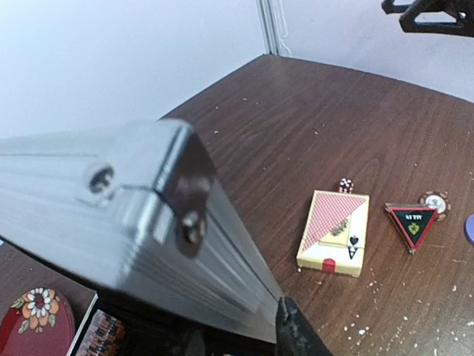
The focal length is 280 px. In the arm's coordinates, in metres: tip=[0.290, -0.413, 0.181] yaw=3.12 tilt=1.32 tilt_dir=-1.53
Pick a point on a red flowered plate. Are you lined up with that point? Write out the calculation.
Red flowered plate: at (36, 327)
Going straight down, the gripper lands: below the image
Gap right in the image ≈ -0.299 m
Gap up in the image ≈ 0.024 m
Image right, in the arm's axes = (cos(yaw), sin(yaw)) = (cos(3.12), sin(3.12)) = (-1.000, 0.022)
Image up, in the arm's axes = (-sin(yaw), cos(yaw)) = (-0.022, -1.000)
Move = gap right × image right + gap up × image up = -0.299 × (-1.000, 0.022) + 0.024 × (-0.022, -1.000) = (0.298, -0.031) m
New position = tip + move = (0.290, -0.413) + (0.298, -0.031) = (0.588, -0.444) m
Distance to move = √(0.298² + (-0.031)²) = 0.300 m
Lined up (within 0.02 m)? 0.300 ≥ 0.02, so no
